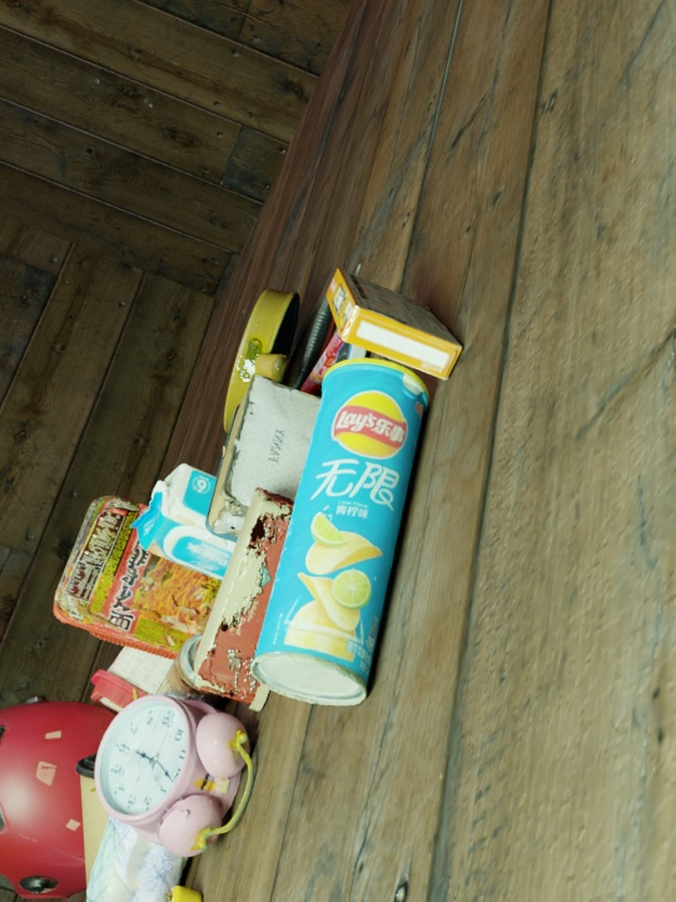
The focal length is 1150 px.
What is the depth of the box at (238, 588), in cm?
94.6
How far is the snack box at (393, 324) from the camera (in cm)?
79.6
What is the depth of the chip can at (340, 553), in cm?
71.2
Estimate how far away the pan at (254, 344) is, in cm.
135.6
